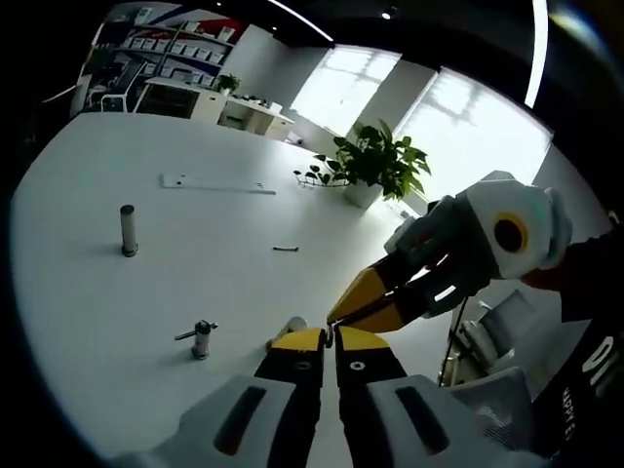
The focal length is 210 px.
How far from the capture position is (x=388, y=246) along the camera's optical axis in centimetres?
14.2

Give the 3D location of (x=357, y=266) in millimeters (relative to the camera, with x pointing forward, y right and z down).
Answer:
(462, 71, 65)

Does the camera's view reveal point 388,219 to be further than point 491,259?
Yes

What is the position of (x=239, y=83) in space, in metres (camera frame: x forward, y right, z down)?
(2.314, -1.335, -2.383)

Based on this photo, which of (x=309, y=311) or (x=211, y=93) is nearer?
(x=309, y=311)

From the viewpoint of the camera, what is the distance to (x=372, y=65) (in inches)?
99.57

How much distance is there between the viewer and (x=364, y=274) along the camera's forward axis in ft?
0.436

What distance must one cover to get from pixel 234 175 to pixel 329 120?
3.217 metres

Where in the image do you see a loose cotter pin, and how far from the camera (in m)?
(285,249), 0.370 m

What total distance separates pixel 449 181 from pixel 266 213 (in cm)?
232.2

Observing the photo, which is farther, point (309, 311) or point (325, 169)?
point (325, 169)

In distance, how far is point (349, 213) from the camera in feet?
2.377

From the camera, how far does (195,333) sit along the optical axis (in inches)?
4.88

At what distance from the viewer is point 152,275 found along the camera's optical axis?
0.591ft

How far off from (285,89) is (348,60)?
166.9cm

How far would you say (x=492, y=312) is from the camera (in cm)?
133.9

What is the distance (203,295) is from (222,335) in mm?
55

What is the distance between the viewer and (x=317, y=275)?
362mm
